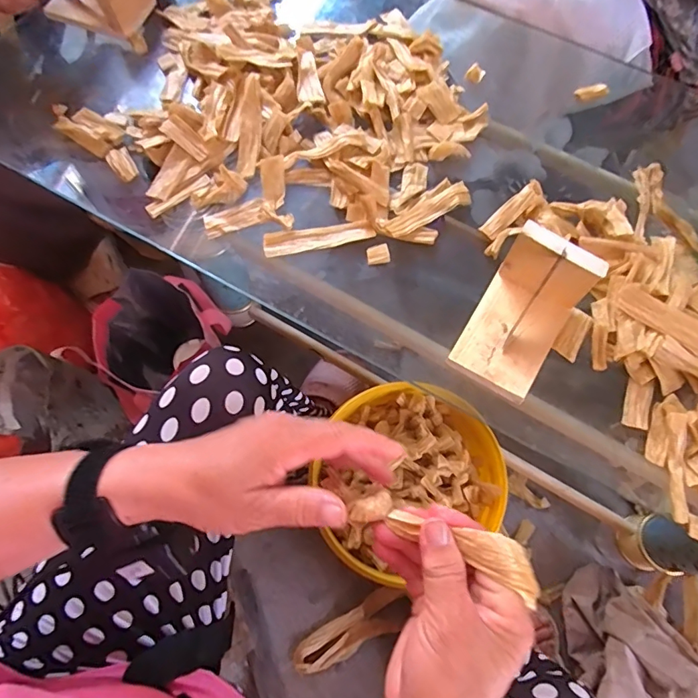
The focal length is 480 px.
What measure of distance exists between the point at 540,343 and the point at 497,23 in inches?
17.56

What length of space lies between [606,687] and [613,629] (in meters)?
0.119

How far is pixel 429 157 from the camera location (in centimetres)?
53.0

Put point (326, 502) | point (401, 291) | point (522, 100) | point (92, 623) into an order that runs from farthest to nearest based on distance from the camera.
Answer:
point (522, 100), point (401, 291), point (92, 623), point (326, 502)

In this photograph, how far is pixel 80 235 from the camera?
772 mm

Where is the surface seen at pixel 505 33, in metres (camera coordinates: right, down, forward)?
(0.203, -0.409, 0.620)

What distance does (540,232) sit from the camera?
40.5cm

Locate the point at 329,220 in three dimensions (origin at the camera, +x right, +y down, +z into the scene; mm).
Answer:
(-20, -136, 506)

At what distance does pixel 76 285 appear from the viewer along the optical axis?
88.7 centimetres

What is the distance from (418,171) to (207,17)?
0.341m

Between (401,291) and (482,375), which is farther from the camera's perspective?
(401,291)

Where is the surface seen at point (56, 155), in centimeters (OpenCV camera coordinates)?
(-44.5, -29.5, 72.9)

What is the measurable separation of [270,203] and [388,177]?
127mm

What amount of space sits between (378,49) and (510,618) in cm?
57.5

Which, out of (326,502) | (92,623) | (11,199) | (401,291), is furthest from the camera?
(11,199)

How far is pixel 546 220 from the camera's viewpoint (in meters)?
0.488

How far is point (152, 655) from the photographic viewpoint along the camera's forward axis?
37.6 centimetres

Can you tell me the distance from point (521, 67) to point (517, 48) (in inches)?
1.18

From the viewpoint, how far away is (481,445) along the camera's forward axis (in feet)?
2.199

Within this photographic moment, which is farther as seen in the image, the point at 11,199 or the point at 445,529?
the point at 11,199

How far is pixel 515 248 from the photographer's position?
0.434m

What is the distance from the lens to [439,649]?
245 millimetres

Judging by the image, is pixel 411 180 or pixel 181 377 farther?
pixel 411 180
